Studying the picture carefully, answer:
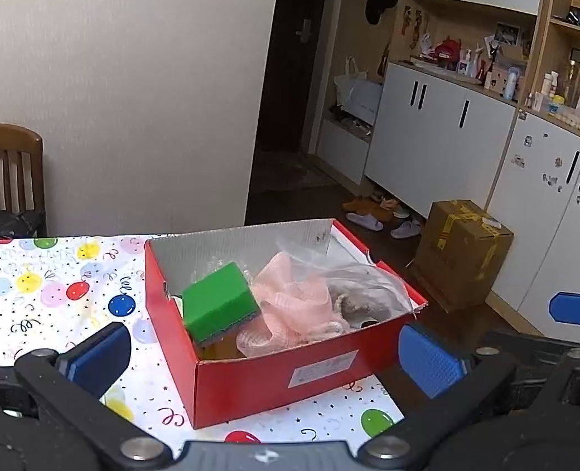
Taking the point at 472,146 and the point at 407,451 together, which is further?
the point at 472,146

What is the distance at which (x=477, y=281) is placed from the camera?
6.077 ft

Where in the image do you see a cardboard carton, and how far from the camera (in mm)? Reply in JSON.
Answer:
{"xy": [460, 251], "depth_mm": 1807}

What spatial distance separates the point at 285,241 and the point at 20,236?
0.842m

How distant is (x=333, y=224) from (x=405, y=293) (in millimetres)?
170

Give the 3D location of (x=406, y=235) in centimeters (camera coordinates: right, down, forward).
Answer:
(72.3, 0.2, 251.7)

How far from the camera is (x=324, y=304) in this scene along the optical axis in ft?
1.345

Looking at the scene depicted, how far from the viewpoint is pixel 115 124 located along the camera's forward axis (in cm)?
120.1

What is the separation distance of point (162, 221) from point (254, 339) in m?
1.169

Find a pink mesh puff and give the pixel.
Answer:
(298, 301)

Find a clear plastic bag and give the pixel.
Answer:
(354, 278)

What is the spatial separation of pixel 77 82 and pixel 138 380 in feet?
3.327

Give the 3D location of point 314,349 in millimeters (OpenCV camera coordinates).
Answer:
(24, 109, 392)

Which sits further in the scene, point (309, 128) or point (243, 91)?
point (309, 128)

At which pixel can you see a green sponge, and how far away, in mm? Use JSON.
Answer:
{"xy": [220, 304], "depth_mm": 374}

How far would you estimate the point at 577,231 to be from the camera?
59.38 inches

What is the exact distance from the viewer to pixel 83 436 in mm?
61

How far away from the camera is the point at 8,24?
879mm

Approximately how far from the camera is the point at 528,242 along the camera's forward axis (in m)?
1.755

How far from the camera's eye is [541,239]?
168.7 centimetres

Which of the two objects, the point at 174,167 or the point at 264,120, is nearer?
the point at 174,167

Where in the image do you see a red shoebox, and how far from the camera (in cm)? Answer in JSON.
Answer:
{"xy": [304, 373], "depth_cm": 41.6}
